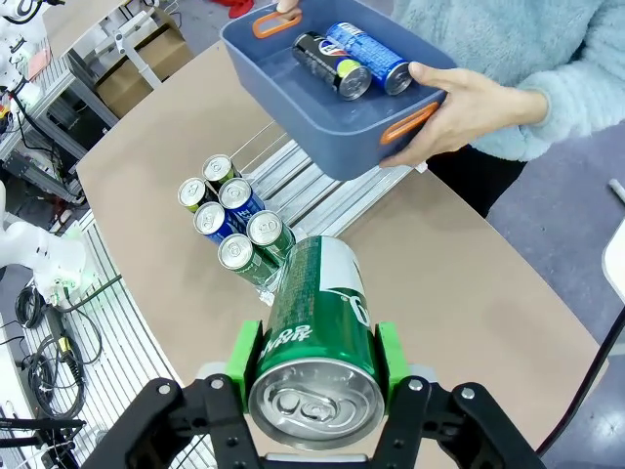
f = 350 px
Figure out whether the blue bin or the blue can near (389, 68) is nearer the camera.
(A) the blue bin (B) the blue can
(A) the blue bin
Check whether the width of the green can near (237, 253) is under 9 centimetres.
(A) Yes (B) No
(A) Yes
Looking at this photo, what's the depth of the green can near (237, 253)?
(A) 98 centimetres (B) 48 centimetres
(B) 48 centimetres
